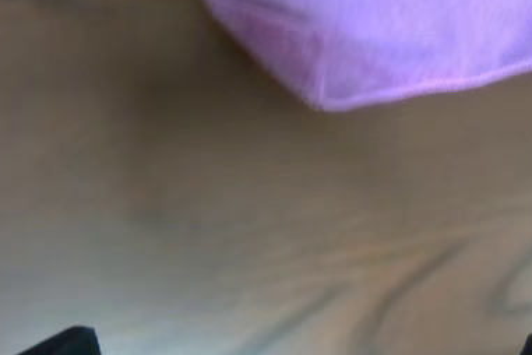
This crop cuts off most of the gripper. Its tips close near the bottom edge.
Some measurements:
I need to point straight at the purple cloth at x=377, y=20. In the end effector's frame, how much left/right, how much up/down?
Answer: 4.4 cm right, 4.6 cm up
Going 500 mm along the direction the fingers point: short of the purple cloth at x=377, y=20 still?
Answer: No
